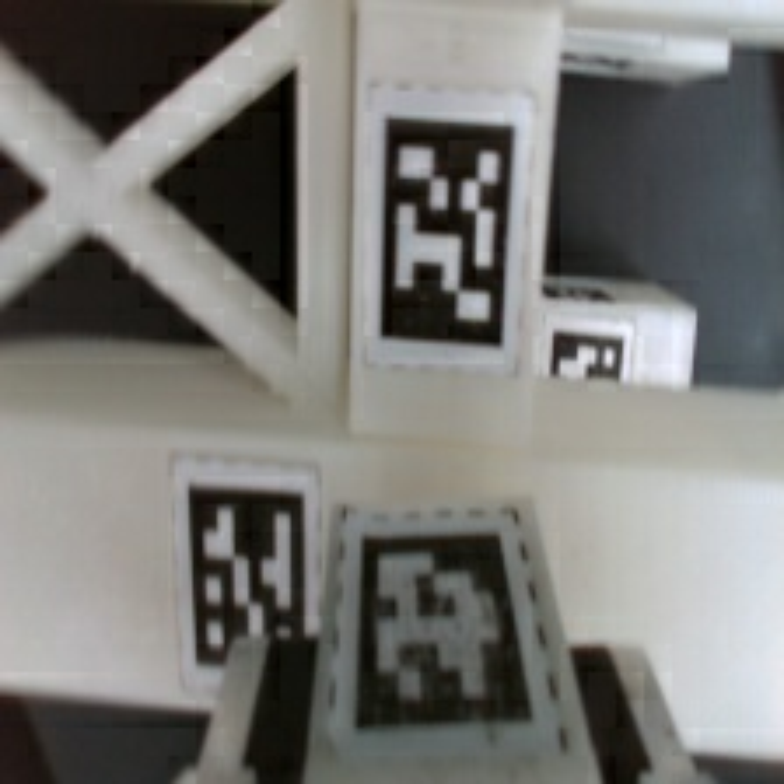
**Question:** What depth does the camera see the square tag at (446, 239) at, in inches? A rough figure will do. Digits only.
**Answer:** 4

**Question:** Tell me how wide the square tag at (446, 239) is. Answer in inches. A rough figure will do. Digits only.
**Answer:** 1

